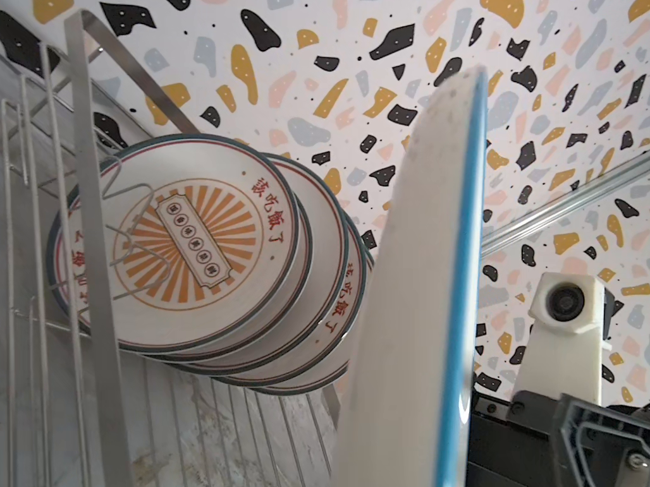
What's the range from the camera to point (308, 371)?
380 mm.
What's the range from the camera to point (630, 321)?
725 mm.
What's the range from the camera to point (434, 334)?
67 mm.
What's the range from the camera to point (179, 100)?
519 mm.
What's the range from the camera to point (501, 450)?
223 mm.
